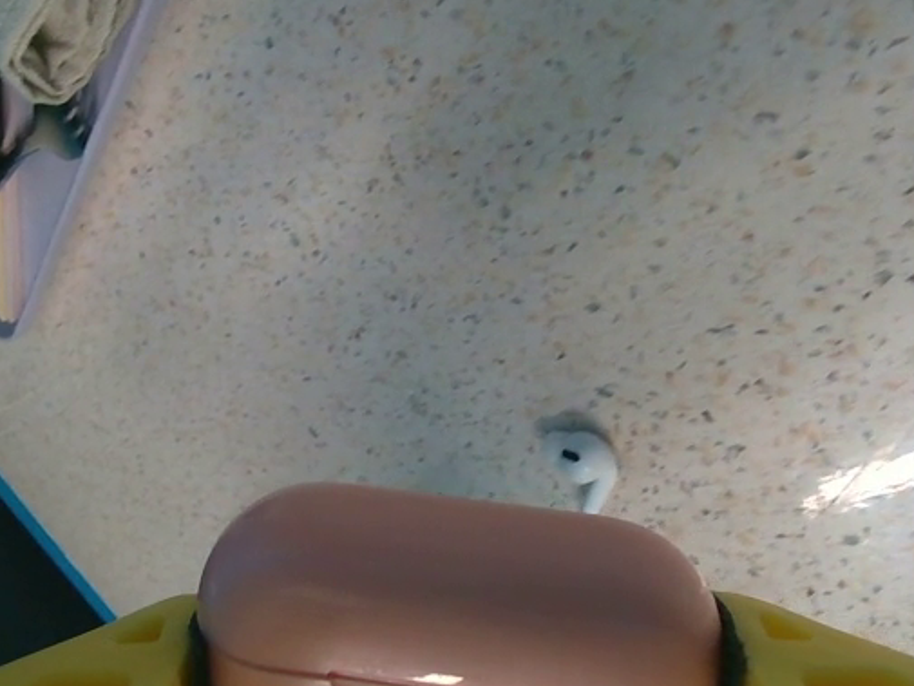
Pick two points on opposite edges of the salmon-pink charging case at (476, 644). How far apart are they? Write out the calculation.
Real size ≈ 5.4 cm
Opposite edges: (209, 644), (717, 644)
Size in pixels = 717 − 209 = 508 px
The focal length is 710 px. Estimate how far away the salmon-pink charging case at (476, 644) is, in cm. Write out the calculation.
Distance = focal length × real size ÷ size in pixels = 710 × 5.4 ÷ 508 = 7.5 cm
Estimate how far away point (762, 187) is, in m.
0.155
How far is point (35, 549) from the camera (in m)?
0.627
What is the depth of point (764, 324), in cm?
16.9
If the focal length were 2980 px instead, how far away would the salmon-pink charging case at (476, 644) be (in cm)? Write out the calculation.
Distance = focal length × real size ÷ size in pixels = 2980 × 5.4 ÷ 508 = 31.7 cm
